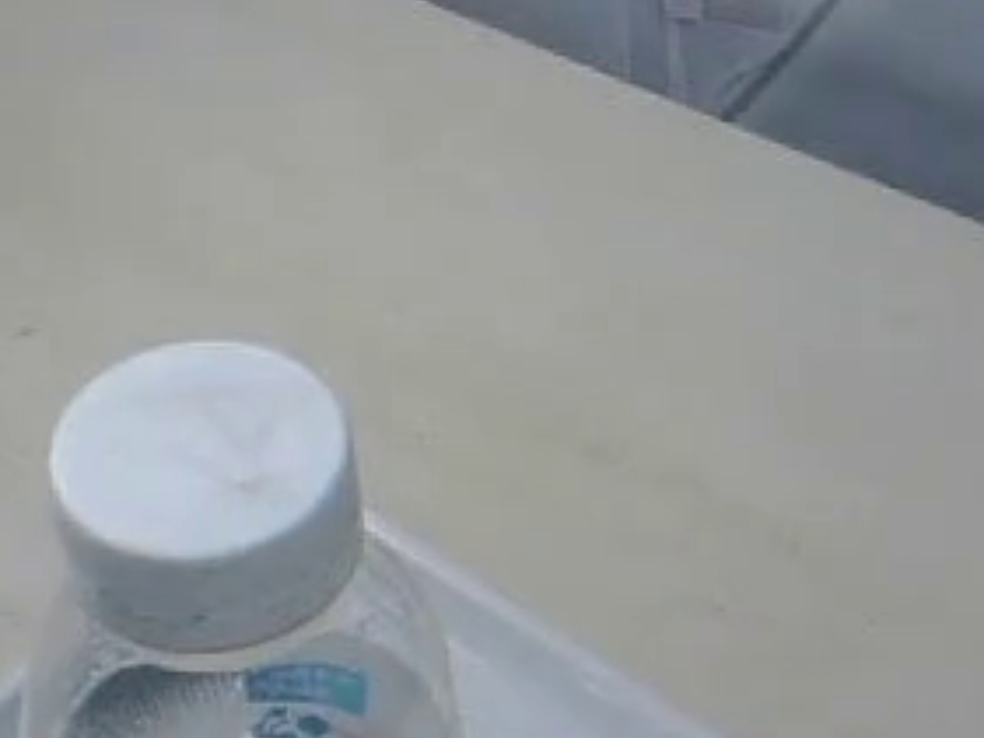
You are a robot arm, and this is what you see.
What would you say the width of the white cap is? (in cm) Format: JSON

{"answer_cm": 4}

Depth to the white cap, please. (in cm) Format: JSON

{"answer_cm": 22}

